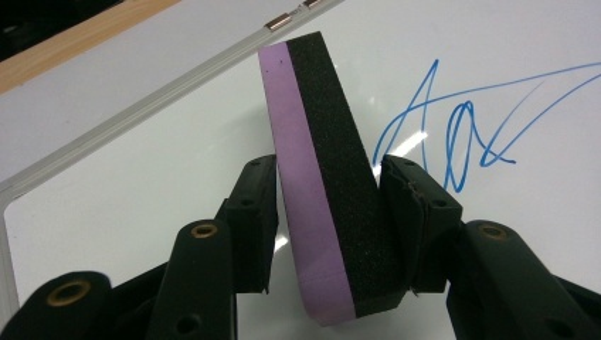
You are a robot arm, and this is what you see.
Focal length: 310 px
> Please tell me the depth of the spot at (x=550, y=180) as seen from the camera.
5.4 in
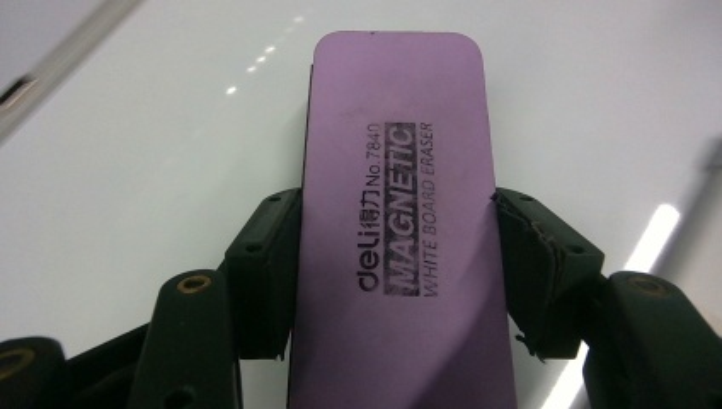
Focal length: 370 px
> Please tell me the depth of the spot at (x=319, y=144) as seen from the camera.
3.5 in
